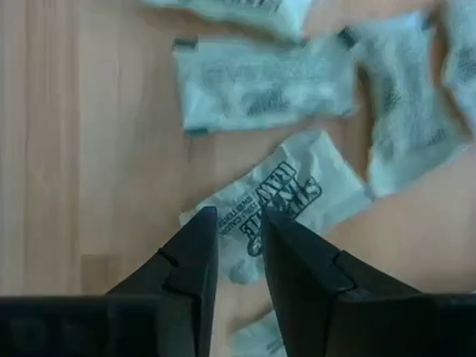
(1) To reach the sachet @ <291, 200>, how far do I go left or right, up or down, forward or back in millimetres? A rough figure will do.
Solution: Right: 15 millimetres, up: 4 millimetres, forward: 9 millimetres
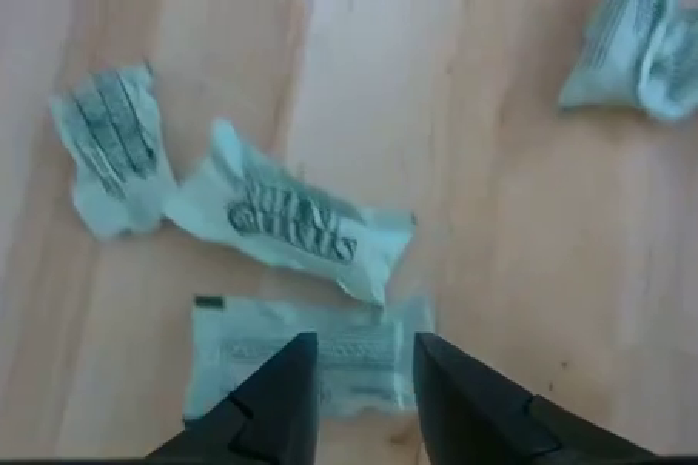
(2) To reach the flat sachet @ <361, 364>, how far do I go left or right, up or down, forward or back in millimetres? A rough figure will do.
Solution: Left: 4 millimetres, down: 5 millimetres, forward: 6 millimetres
